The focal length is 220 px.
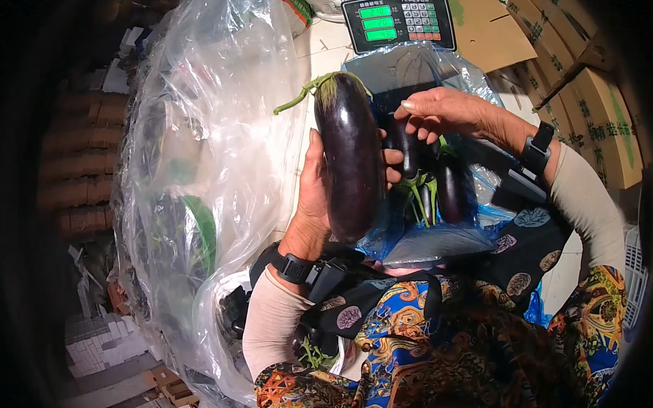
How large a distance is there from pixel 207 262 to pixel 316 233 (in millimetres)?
653

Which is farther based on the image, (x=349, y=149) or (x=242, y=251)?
(x=242, y=251)

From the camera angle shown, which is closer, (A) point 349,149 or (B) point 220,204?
(A) point 349,149

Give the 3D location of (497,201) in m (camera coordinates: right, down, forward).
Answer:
(0.287, -0.010, 0.282)

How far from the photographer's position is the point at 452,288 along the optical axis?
1.042 ft

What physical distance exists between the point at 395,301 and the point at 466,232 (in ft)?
0.608

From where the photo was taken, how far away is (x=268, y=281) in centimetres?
27.5

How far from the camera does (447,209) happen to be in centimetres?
42.7

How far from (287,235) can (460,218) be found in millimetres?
367

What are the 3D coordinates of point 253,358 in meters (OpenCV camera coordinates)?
(-0.102, 0.214, 0.234)

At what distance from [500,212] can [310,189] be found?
0.311 m

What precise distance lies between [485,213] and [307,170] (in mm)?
305

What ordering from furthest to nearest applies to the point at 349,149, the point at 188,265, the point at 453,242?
the point at 188,265, the point at 453,242, the point at 349,149

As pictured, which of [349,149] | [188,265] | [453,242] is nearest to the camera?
[349,149]

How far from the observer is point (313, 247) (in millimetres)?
287

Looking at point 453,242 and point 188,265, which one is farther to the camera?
point 188,265

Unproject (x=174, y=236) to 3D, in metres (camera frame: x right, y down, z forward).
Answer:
(-0.649, 0.127, 0.754)

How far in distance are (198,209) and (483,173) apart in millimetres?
882

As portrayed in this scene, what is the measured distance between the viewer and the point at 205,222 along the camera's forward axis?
28.86 inches

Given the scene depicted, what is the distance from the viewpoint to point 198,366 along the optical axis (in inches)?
36.98

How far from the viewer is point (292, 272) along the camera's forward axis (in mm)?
267

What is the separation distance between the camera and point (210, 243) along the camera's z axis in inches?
28.85

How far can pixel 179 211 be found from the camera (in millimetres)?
740
